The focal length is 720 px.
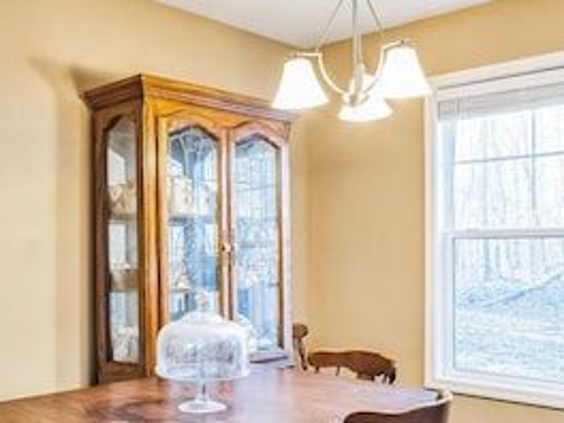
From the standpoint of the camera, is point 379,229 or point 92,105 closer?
point 92,105

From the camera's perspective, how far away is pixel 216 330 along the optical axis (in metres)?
2.20

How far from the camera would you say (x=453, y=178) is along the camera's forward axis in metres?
3.89

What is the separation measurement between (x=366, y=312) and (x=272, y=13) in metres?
1.73

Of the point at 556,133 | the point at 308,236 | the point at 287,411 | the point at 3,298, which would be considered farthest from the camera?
the point at 308,236

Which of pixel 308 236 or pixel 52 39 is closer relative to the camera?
pixel 52 39

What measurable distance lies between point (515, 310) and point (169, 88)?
79.4 inches

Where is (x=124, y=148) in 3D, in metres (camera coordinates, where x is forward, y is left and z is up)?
(3.17, 0.70, 0.28)

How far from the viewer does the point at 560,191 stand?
3527 millimetres

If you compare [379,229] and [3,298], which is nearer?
[3,298]

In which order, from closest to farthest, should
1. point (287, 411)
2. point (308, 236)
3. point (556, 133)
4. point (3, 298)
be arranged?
point (287, 411), point (3, 298), point (556, 133), point (308, 236)

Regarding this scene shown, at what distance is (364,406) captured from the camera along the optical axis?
2248mm

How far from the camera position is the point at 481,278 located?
3778 mm

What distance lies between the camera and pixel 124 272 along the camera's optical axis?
3.16 m

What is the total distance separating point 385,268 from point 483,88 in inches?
42.2

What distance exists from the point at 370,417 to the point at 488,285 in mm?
2112

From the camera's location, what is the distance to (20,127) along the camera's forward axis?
300 cm

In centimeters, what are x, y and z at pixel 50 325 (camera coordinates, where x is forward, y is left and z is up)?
(304, 101, -50)

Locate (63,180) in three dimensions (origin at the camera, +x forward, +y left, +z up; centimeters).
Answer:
(315, 98, 14)

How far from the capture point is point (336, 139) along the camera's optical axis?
169 inches

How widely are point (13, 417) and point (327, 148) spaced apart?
8.89 feet

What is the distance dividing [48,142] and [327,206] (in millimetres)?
1792

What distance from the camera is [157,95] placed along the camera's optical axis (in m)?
3.08
